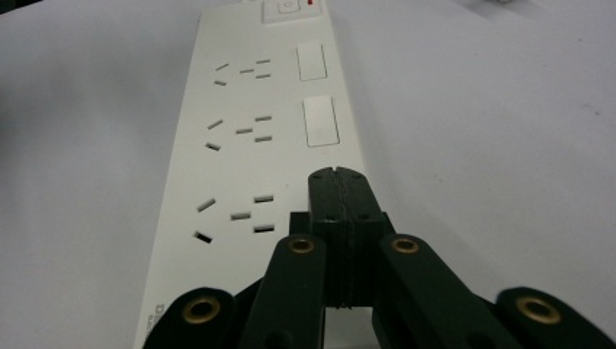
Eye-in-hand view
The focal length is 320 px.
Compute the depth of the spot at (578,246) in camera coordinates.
Roughly 124 millimetres.
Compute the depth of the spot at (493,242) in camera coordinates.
Roughly 129 millimetres.
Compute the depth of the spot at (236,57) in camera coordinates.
Roughly 179 millimetres.
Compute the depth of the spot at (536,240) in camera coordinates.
Roughly 127 millimetres.
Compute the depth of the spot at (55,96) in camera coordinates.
Roughly 218 millimetres.
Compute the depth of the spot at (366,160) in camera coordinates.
Roughly 158 millimetres.
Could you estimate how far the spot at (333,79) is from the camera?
Roughly 159 millimetres.
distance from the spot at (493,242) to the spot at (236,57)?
Roughly 158 millimetres.
